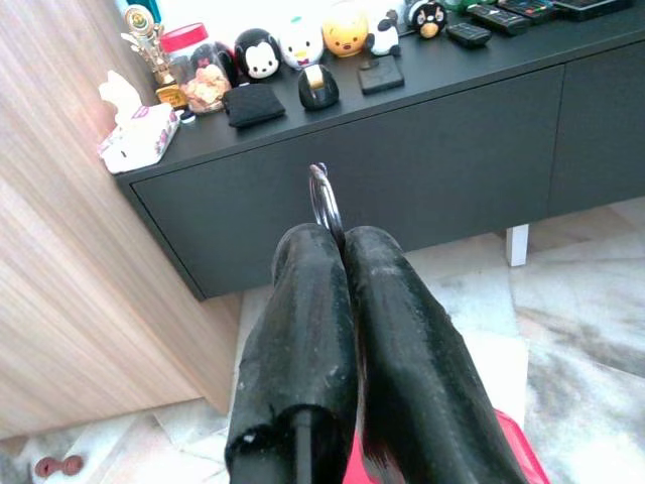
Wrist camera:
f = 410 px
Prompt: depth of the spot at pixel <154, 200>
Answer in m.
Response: 0.779 m

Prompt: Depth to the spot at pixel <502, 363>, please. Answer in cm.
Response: 88.9 cm

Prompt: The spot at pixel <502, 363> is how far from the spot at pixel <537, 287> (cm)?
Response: 23.8 cm

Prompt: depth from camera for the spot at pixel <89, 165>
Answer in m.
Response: 0.696 m

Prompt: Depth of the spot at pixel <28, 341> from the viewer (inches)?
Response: 29.7 in

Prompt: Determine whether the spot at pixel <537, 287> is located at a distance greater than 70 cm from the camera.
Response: Yes

